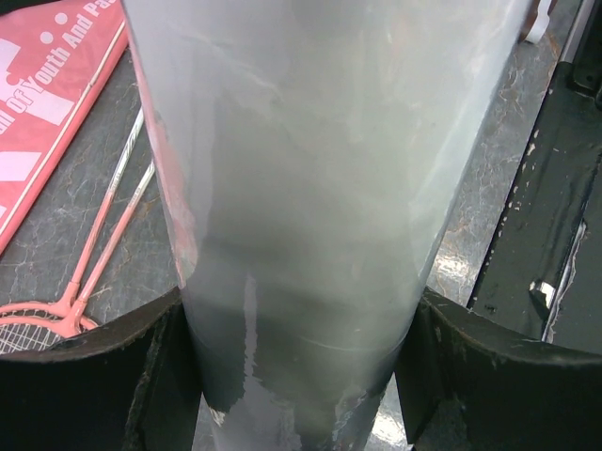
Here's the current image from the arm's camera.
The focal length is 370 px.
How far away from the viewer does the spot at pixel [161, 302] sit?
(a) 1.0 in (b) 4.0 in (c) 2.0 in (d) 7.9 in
b
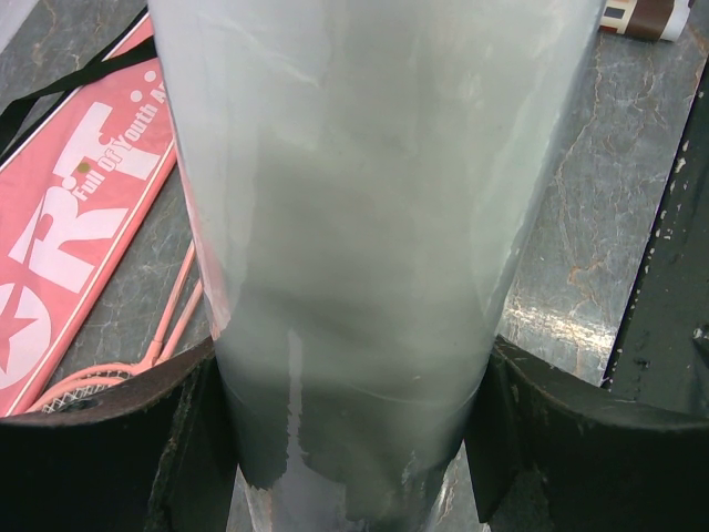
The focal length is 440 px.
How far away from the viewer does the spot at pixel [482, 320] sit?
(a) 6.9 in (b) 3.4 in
b
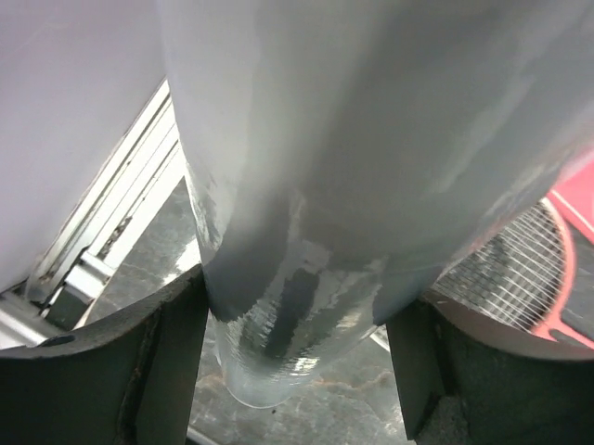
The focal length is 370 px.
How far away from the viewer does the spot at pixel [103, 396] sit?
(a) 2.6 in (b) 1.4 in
a
